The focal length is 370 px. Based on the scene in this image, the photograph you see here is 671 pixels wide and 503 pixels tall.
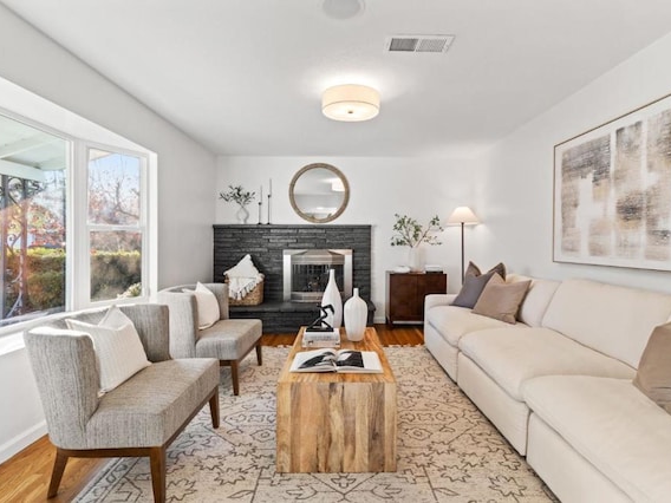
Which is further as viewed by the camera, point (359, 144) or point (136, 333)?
point (359, 144)

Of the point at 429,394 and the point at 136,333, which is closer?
the point at 136,333

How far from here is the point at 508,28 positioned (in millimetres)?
2038

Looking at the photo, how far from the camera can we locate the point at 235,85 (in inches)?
113

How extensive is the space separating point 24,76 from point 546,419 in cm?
322

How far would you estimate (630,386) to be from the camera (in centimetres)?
169

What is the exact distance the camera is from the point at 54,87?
229 centimetres

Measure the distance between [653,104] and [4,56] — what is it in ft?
12.0

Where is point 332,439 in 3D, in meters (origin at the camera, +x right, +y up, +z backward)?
(-0.01, -0.96, -1.87)

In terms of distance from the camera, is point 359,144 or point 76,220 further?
point 359,144

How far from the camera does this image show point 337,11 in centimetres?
192

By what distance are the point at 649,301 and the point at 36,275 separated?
4.00 metres

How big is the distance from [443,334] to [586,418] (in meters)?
1.79

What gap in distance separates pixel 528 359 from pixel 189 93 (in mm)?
3127

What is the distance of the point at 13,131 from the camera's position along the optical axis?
8.29ft

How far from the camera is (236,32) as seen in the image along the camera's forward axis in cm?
213

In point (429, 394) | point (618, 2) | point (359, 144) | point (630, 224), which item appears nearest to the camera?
point (618, 2)

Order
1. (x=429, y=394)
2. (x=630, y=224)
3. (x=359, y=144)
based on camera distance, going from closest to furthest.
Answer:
(x=630, y=224) → (x=429, y=394) → (x=359, y=144)

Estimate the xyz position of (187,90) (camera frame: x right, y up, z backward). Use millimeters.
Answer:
(-1174, 1280, -2953)

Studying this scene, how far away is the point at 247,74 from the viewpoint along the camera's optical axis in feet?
8.77

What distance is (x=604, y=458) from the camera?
1.29m

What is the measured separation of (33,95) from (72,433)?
189 cm

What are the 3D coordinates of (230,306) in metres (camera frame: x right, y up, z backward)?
(-1.34, -0.71, -4.76)
